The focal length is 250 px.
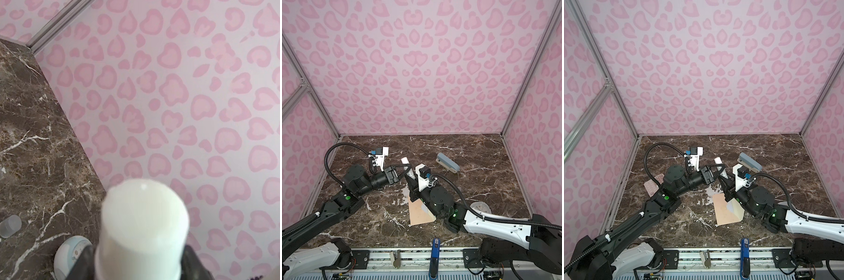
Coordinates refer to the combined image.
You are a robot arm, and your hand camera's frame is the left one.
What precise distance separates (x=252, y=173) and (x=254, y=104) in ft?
0.58

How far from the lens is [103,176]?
0.81m

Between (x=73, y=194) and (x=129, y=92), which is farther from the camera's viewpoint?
(x=129, y=92)

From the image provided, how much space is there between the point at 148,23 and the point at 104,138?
355 millimetres

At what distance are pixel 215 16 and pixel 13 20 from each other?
0.57 meters

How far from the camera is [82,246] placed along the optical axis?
50.2cm

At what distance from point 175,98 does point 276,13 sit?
334mm

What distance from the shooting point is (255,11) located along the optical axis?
64.1cm

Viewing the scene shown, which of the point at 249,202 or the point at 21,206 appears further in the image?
the point at 249,202

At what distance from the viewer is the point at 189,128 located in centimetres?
72.1

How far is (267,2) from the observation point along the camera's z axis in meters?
0.63

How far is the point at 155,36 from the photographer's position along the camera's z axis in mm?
715

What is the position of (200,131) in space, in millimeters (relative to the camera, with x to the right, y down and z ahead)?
(172, -26, 715)

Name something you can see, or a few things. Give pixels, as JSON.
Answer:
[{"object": "small clear cap", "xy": [10, 226]}]

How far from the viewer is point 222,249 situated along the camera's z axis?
73.4 cm

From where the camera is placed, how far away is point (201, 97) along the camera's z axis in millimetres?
704

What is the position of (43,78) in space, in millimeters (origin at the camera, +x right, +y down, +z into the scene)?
(-294, -177, 742)

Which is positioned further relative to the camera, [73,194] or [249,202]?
[249,202]
